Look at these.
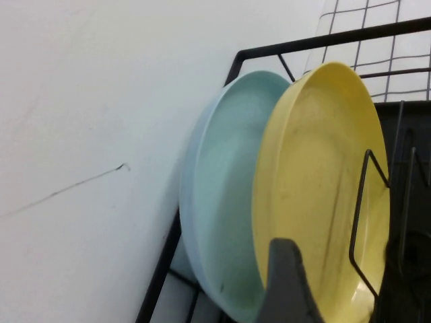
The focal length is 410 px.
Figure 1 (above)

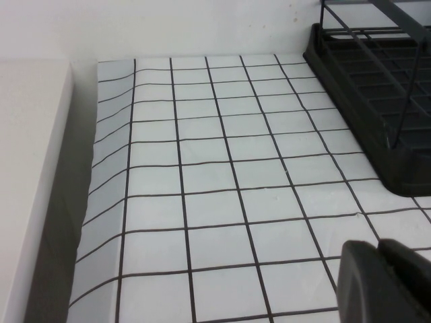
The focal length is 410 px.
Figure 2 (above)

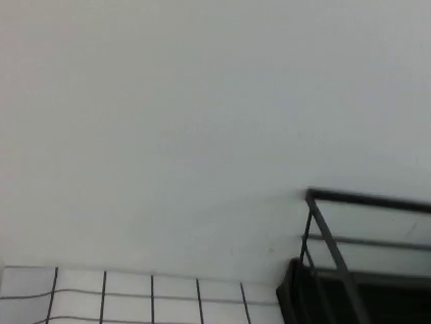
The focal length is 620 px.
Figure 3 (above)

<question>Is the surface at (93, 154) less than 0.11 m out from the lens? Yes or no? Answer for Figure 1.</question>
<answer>no</answer>
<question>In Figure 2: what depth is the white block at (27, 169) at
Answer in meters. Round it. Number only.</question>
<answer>0.36</answer>
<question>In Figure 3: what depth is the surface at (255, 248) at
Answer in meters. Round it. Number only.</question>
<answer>0.62</answer>
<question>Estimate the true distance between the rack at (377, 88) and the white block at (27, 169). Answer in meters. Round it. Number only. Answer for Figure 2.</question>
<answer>0.38</answer>
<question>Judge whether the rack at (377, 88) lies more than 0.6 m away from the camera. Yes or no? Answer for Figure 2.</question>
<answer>no</answer>
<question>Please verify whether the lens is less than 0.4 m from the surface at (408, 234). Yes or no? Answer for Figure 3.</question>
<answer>no</answer>
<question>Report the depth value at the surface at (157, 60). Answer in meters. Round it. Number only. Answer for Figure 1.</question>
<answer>0.30</answer>
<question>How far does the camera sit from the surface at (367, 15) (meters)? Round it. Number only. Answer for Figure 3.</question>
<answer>0.52</answer>
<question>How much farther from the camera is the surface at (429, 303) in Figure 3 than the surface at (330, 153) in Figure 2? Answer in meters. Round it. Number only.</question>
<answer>0.27</answer>
